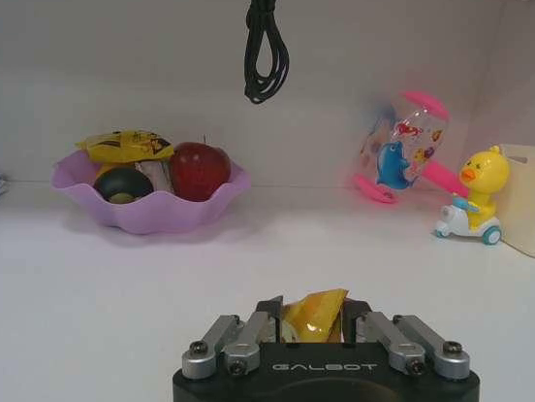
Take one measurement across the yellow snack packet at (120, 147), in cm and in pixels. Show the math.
Physical size ≈ 8.7 cm
Endpoints: (86, 150), (168, 143)
Apparent size = √((168 - 86)² + (150 - 143)²) = 82 px
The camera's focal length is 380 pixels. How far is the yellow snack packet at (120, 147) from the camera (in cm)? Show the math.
Depth = focal length · physical size / apparent size = 380 · 8.7 / 82 = 40.3 cm
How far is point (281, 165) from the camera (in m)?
0.605
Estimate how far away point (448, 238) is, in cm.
50.3
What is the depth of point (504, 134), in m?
0.614
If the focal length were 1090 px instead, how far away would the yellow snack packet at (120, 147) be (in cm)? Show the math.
Depth = focal length · physical size / apparent size = 1090 · 8.7 / 82 = 115.6 cm
